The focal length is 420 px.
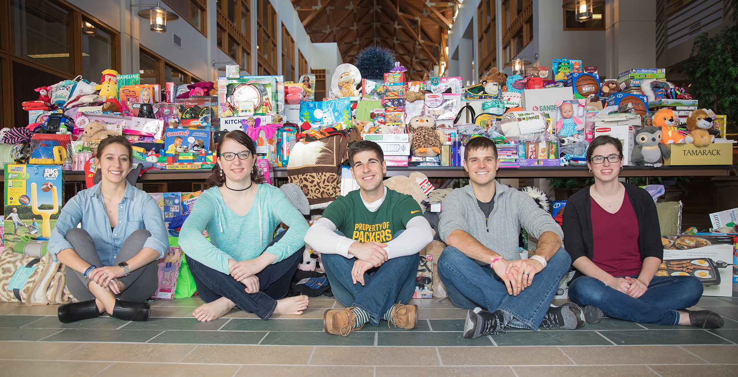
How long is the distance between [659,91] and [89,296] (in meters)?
4.16

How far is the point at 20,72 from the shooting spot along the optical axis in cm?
445

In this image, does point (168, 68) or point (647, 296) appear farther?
point (168, 68)

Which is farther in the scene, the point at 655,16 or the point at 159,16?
the point at 655,16

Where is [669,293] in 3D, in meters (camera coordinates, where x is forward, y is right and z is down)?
(1.91, 1.36, 0.48)

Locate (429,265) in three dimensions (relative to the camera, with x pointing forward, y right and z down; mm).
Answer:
(2434, 348, 445)

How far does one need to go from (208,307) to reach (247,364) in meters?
0.63

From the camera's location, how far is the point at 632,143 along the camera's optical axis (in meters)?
2.95

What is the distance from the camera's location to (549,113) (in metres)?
3.21

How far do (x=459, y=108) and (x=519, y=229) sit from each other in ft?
4.73

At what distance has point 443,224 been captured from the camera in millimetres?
2084

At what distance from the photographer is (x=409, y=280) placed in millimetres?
2037

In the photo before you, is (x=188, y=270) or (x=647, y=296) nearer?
(x=647, y=296)

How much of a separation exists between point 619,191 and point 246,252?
194 cm

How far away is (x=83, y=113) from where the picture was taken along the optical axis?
331 centimetres

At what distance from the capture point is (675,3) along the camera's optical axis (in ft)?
26.8

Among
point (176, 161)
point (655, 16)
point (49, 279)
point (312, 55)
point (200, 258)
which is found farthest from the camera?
point (312, 55)

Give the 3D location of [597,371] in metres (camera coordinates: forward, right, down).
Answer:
(1.39, 0.76, 0.61)

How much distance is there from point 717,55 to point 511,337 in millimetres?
6115

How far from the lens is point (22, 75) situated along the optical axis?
176 inches

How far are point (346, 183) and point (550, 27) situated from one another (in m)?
7.57

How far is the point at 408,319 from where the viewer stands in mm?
1839

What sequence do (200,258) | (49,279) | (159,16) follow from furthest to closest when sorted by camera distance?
(159,16) → (49,279) → (200,258)
